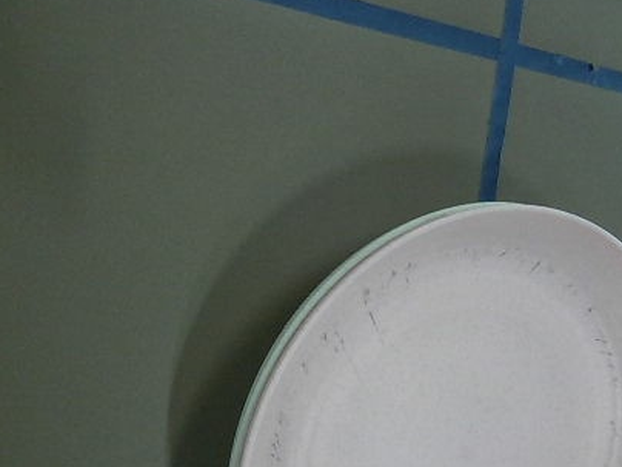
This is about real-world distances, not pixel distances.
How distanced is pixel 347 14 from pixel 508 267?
12.6 cm

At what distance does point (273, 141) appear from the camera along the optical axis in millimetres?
277

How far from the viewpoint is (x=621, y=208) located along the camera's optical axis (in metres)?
0.36

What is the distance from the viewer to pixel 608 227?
35.6 centimetres

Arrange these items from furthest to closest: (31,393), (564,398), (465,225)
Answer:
(564,398)
(465,225)
(31,393)

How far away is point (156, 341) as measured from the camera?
0.27 m

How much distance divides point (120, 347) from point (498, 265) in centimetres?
15.8

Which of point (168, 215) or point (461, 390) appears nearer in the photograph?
point (168, 215)

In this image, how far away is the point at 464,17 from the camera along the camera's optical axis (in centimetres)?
30.7

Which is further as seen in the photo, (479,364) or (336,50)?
(479,364)

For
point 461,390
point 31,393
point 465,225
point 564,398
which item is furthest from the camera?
point 564,398

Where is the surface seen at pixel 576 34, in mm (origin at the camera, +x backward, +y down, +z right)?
(-333, -93, 125)

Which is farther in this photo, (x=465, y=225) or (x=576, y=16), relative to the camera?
(x=576, y=16)

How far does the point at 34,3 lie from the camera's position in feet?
0.78

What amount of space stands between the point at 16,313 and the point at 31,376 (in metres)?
0.02

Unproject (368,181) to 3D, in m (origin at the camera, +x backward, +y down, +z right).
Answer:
(-0.296, -0.022, 0.024)

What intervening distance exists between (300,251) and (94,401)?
0.10 metres

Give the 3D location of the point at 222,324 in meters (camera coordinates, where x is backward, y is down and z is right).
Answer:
(-0.276, 0.035, -0.034)

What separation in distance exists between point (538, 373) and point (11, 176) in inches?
9.33

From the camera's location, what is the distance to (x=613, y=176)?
1.162 ft

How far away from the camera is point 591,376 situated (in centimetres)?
33.8

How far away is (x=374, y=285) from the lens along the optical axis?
0.28 metres

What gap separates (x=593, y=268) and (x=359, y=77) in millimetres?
135
